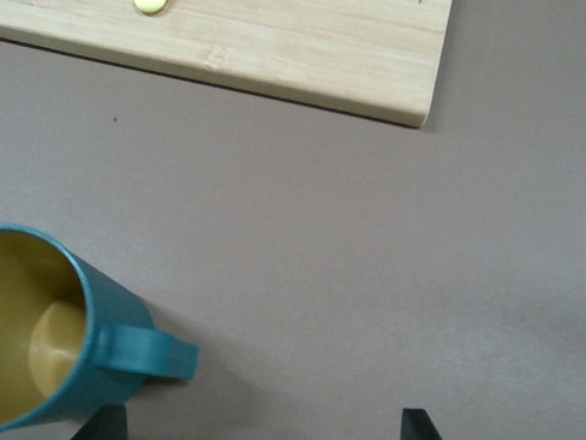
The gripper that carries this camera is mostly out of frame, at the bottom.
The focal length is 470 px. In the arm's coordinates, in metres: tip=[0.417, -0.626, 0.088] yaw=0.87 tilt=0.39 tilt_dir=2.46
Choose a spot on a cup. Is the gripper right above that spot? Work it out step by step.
Cup: at (24, 336)
Going straight down, the gripper lands at: (278, 422)
Gap right in the picture ≈ -0.137 m
Gap up in the picture ≈ 0.046 m
Picture right, in the arm's axes = (cos(yaw), sin(yaw)) = (cos(0.87), sin(0.87)) = (0.645, 0.764)
Picture up, in the arm's axes = (-sin(yaw), cos(yaw)) = (-0.764, 0.645)
Move = gap right × picture right + gap up × picture up = -0.137 × (0.645, 0.764) + 0.046 × (-0.764, 0.645) = (-0.124, -0.075) m
Target = tip + move = (0.417, -0.626) + (-0.124, -0.075) = (0.293, -0.701) m
Length of the move = √((-0.124)² + (-0.075)²) = 0.145 m
Lined up (within 0.02 m)? 0.145 ≥ 0.02, so no
